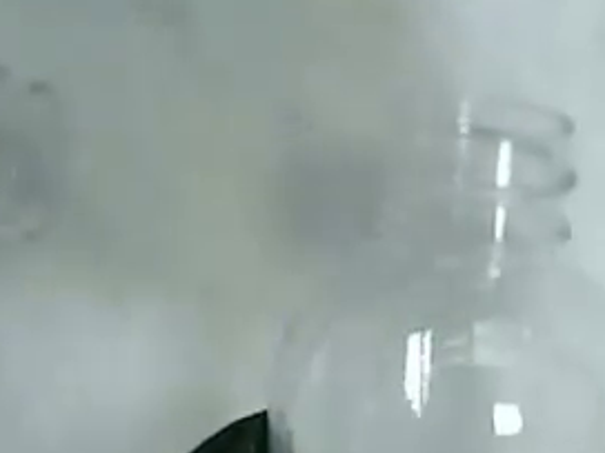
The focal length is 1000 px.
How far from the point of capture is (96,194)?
0.461 ft

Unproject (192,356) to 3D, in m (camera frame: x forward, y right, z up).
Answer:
(0.146, -0.016, -0.019)

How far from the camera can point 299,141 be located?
0.442ft

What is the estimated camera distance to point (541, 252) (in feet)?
0.435

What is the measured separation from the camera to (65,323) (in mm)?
147

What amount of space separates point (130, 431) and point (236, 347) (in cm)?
2.2

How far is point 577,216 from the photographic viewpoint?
0.132 metres

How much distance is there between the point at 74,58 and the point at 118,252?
0.084ft

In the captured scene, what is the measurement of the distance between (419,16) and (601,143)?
0.028m

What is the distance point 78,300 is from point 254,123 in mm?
36

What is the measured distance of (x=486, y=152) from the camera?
13.1 centimetres

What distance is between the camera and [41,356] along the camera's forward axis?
149 mm

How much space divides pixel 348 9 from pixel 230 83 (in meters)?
0.018

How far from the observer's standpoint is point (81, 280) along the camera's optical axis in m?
0.145

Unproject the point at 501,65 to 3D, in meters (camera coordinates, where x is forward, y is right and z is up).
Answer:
(0.128, 0.025, 0.021)

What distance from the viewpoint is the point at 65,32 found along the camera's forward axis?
13.5 centimetres

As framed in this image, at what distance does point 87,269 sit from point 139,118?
0.074ft

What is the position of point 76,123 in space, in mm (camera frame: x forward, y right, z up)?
(138, -28, 13)
